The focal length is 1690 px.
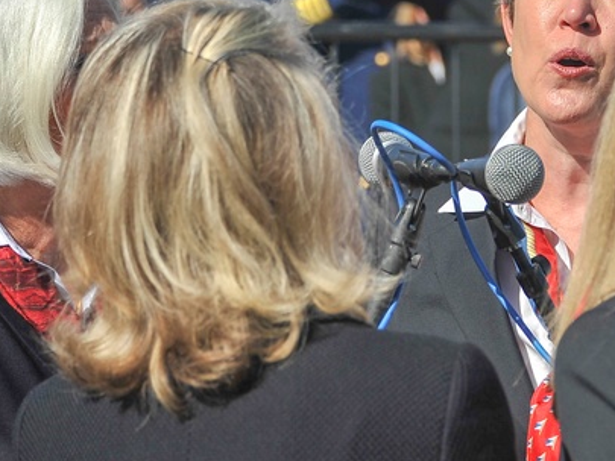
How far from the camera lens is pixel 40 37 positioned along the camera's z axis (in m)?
2.09

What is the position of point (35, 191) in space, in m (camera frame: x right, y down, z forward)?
(-0.33, -0.05, 2.13)

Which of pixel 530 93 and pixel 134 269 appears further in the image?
pixel 530 93

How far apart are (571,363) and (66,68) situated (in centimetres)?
83

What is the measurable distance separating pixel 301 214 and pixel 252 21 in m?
0.21

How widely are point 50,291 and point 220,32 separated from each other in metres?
0.54

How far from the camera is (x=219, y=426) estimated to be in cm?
158

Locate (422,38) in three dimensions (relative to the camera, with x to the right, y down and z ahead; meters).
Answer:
(0.34, -0.57, 4.98)

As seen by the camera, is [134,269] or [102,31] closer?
[134,269]

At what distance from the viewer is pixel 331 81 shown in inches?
75.5

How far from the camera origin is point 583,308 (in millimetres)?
1614

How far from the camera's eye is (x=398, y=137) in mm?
2004

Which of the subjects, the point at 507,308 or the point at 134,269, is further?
the point at 507,308

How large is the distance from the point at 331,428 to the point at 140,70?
1.31 feet

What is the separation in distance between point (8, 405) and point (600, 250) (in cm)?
76

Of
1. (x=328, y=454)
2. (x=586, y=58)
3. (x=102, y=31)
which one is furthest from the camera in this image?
(x=586, y=58)

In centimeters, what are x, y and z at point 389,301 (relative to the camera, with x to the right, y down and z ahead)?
(11, 9, 217)

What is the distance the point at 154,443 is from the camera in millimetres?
1606

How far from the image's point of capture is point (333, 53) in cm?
464

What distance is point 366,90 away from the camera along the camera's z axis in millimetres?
5955

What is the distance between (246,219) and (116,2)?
2.27 feet

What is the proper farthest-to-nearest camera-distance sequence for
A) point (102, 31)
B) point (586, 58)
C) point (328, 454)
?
point (586, 58)
point (102, 31)
point (328, 454)

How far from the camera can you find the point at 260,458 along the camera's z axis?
5.11 feet
